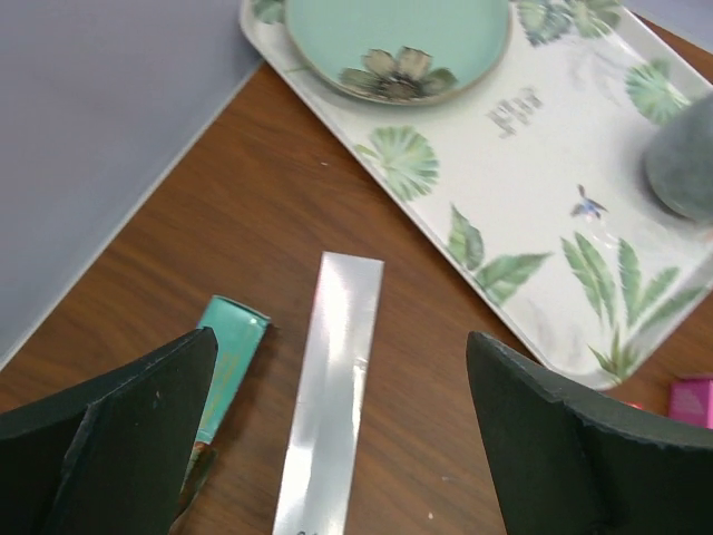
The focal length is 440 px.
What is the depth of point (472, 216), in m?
0.353
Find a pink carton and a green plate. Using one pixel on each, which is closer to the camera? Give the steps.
Pink carton: at (692, 392), depth: about 31.3 cm
Green plate: at (382, 50), depth: about 37.9 cm
Compare the depths: 31.3 < 37.9
Closer to the camera: pink carton
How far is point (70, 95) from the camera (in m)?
0.273
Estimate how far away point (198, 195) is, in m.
0.346
